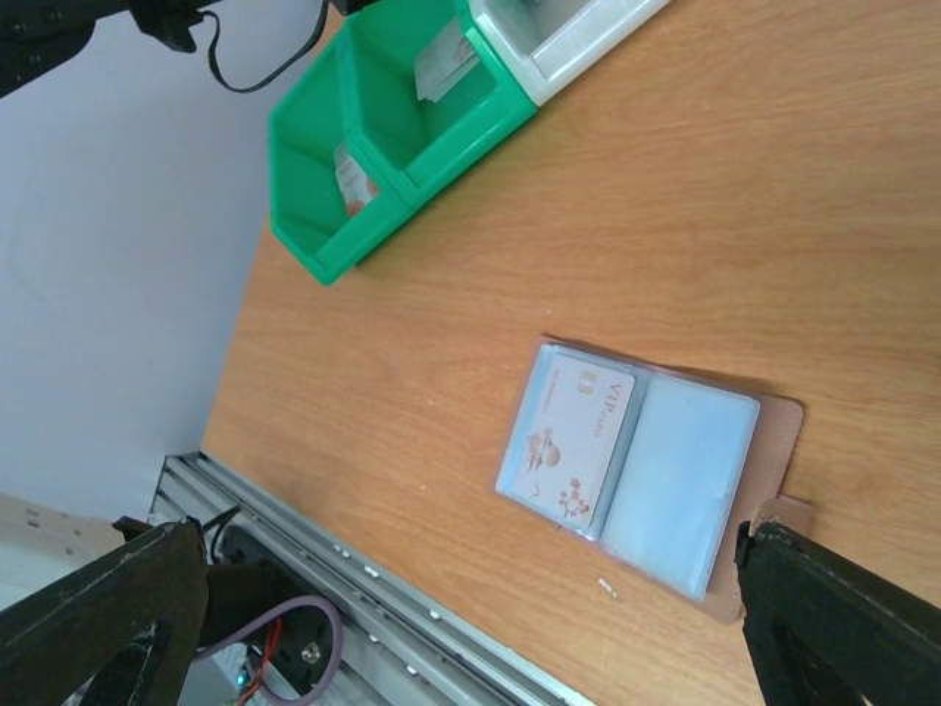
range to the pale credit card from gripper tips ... 23.5 cm.
